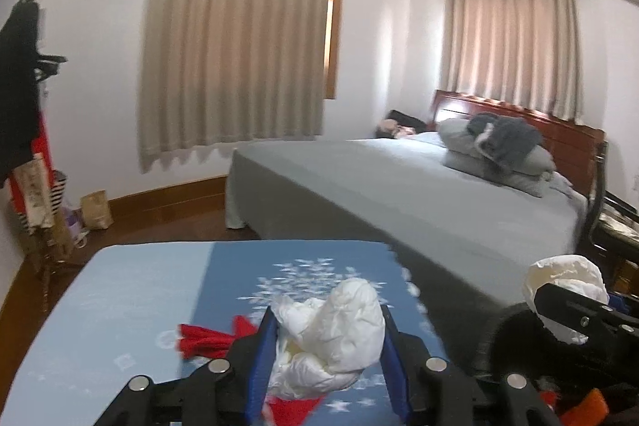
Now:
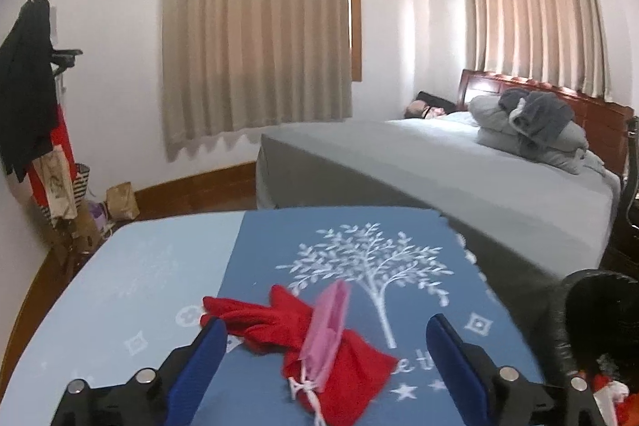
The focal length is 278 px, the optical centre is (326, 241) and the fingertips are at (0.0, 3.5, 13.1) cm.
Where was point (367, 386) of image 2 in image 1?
[308, 399]
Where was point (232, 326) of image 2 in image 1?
[202, 350]
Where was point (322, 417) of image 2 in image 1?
[272, 423]
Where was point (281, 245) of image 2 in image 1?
[244, 277]
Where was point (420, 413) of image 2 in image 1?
[350, 423]
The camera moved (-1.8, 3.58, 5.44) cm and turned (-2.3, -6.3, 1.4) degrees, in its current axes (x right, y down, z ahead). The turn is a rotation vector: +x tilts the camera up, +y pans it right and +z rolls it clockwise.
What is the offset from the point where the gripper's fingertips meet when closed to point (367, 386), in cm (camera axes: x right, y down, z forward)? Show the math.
Match in image 1: (308, 399)
Lens distortion: too large to triangulate
Depth ≈ 18.7 cm
Right of the camera ≈ 3.1 cm
Down from the camera ≈ 10.9 cm
From the fingertips = (right, down, depth) − fingertips = (3.1, 10.9, 18.7) − (0.0, 3.5, 13.1) = (3.1, 7.4, 5.6) cm
If I closed now, would that point be between the fingertips? no
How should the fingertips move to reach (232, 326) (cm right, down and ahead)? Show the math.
Match in image 1: (202, 350)
Lens distortion: too large to triangulate
Depth ≈ 23.4 cm
Right of the camera ≈ -8.6 cm
Down from the camera ≈ 7.8 cm
From the fingertips = (right, down, depth) − fingertips = (-8.6, 7.8, 23.4) − (0.0, 3.5, 13.1) = (-8.6, 4.3, 10.3) cm
If I closed now, would that point be between the fingertips? no
